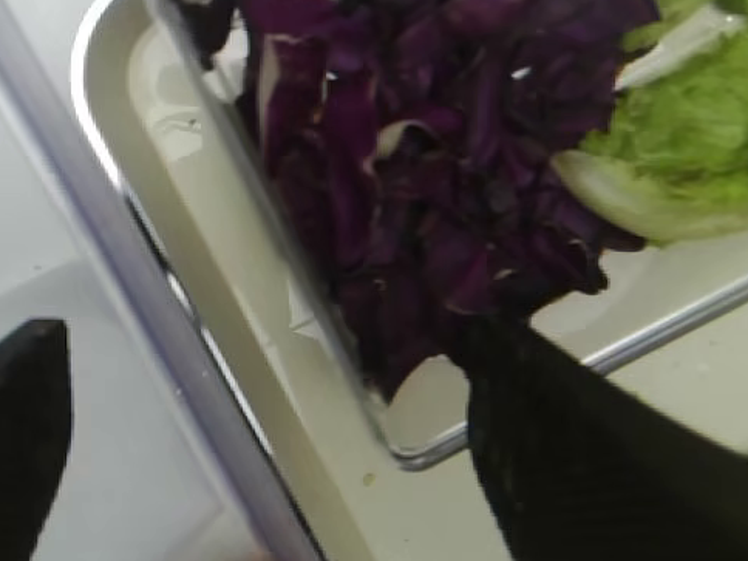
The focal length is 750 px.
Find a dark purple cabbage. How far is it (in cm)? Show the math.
Location: (438, 28)
Endpoints: (278, 194), (654, 5)
Size in pixels = √((654 − 278)² + (194 − 5)²) = 421 px
Real size ≈ 11.0 cm
Distance = focal length × real size ÷ size in pixels = 750 × 11.0 ÷ 421 = 19.6 cm
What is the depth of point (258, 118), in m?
0.192
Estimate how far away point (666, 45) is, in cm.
21.6
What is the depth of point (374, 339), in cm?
20.6
